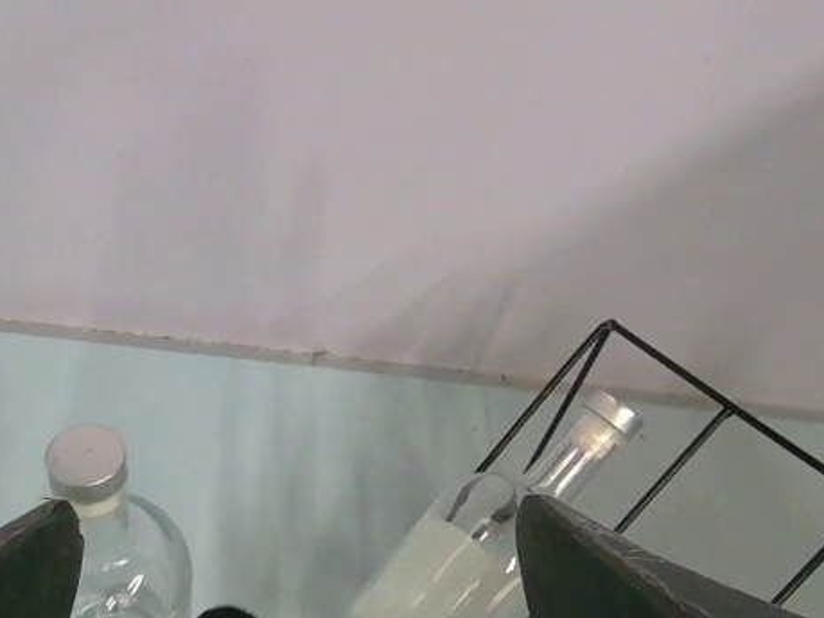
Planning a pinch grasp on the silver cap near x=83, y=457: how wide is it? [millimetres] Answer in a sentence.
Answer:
I'd say 33 millimeters.
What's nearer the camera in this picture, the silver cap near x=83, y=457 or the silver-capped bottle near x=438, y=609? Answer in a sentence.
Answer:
The silver cap is closer.
